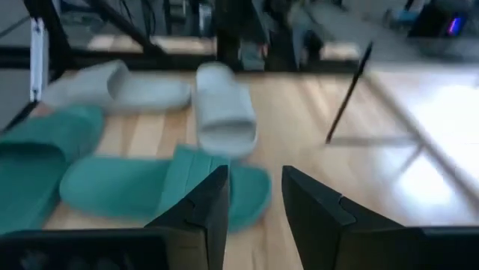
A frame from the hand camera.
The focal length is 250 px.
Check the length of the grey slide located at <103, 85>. 9.9 inches.
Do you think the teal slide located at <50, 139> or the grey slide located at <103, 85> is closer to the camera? The teal slide.
